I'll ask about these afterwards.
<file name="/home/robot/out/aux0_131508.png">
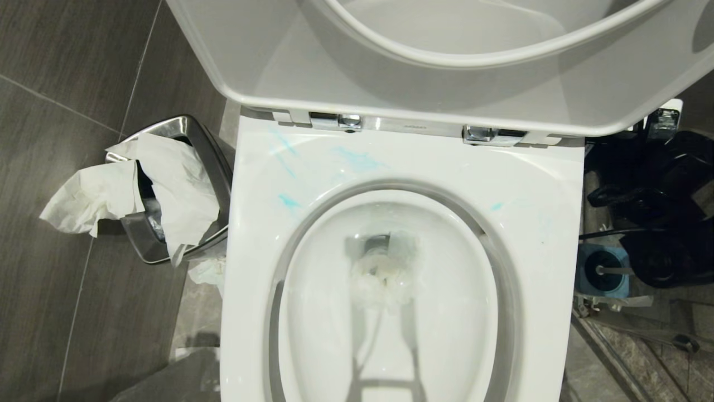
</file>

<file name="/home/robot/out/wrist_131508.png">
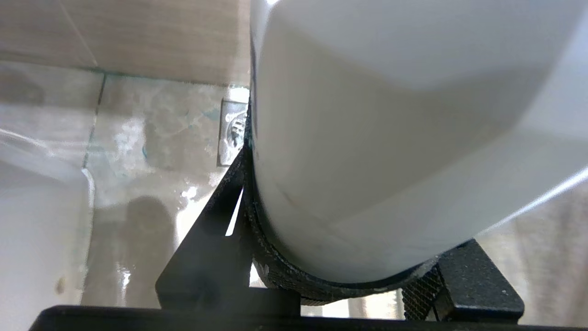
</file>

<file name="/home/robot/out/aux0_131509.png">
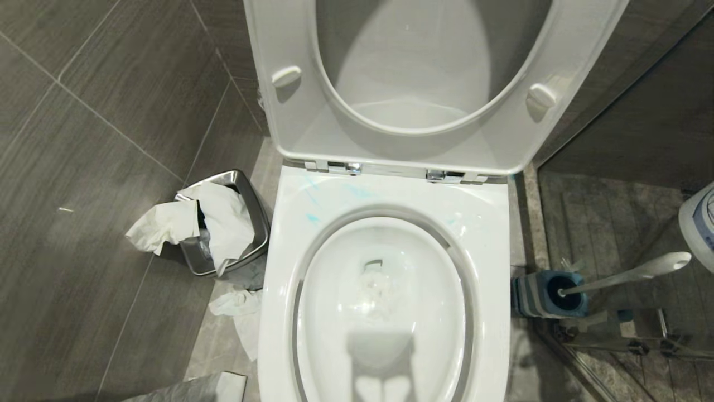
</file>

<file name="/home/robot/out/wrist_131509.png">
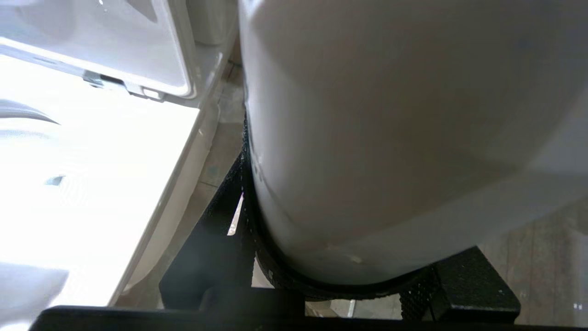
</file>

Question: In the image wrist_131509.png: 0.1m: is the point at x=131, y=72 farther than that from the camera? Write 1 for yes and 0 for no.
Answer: 1

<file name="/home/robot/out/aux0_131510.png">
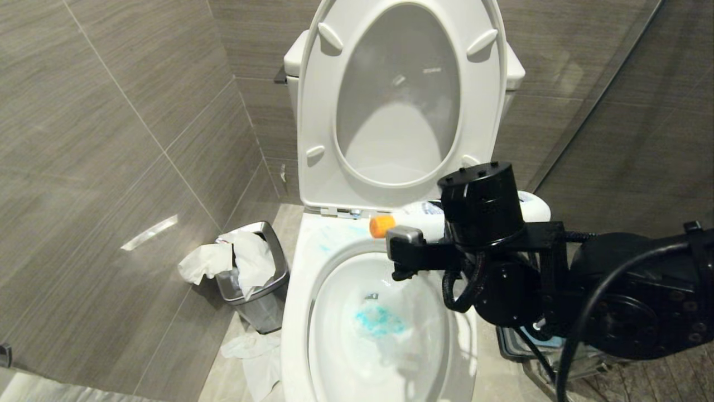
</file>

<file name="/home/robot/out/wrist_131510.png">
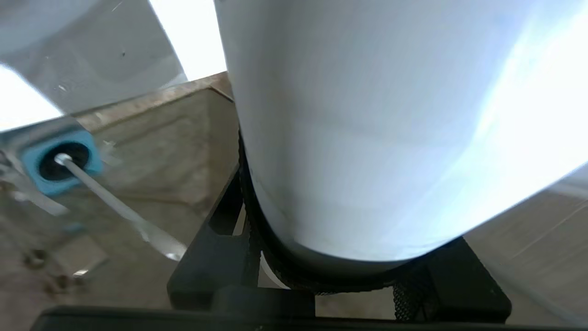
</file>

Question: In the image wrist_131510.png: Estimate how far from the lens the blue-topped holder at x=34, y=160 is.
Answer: Approximately 0.403m.

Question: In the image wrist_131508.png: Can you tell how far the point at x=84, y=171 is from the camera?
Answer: Around 0.389m.

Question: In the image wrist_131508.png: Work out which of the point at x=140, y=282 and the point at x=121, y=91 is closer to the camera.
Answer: Going with the point at x=140, y=282.

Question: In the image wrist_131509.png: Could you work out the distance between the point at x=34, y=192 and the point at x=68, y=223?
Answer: 0.078m

